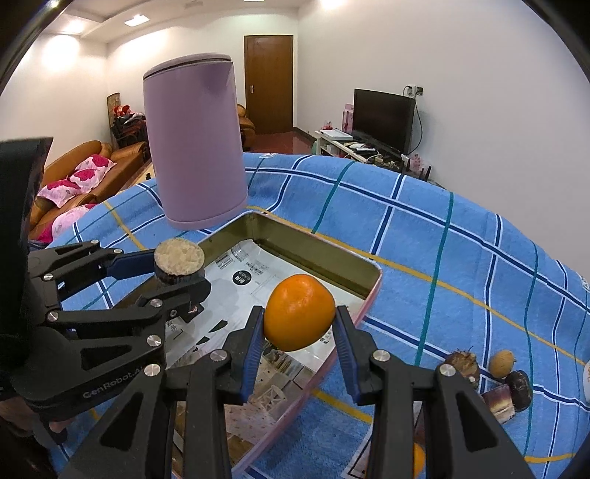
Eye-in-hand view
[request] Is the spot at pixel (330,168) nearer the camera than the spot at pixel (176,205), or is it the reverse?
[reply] The spot at pixel (176,205).
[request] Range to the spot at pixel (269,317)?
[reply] About 10.4 centimeters.
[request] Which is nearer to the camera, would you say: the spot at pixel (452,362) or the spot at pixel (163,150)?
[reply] The spot at pixel (452,362).
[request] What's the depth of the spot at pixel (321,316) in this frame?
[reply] About 10.2 centimeters.
